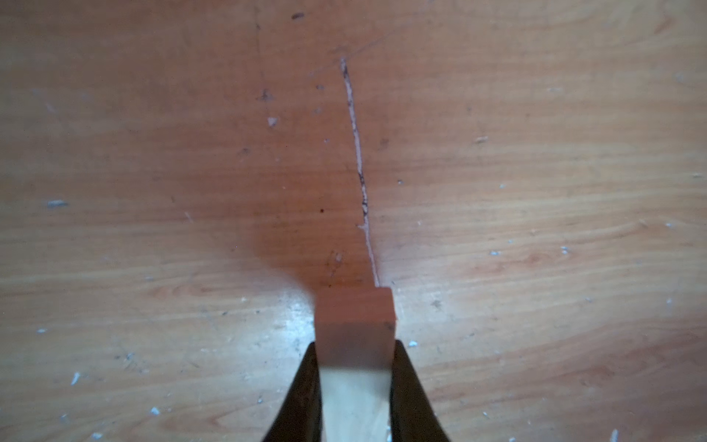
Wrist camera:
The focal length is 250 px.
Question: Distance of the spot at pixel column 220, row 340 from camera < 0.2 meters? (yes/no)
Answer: yes

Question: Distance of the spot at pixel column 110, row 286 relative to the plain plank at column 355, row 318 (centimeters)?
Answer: Looks like 9.1 centimeters.

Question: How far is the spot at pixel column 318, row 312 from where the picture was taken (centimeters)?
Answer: That's 7.5 centimeters.

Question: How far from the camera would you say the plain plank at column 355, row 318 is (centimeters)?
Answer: 7.4 centimeters.

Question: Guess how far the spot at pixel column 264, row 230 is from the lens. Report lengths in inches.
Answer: Depth: 3.6 inches.

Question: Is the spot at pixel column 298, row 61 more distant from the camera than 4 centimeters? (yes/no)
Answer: yes

